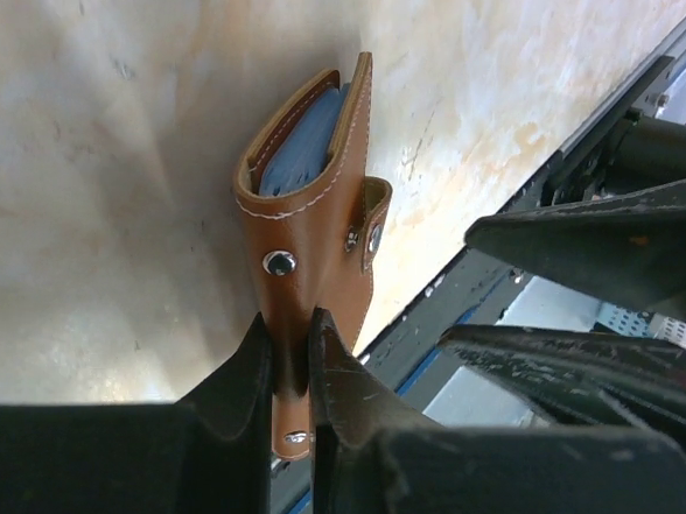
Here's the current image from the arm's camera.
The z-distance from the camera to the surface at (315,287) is 0.12 m.
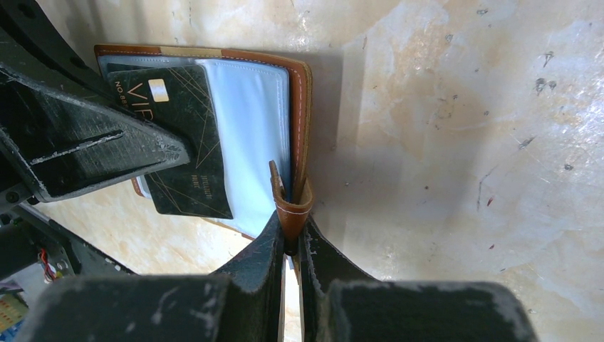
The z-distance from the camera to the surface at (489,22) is 0.09 m.
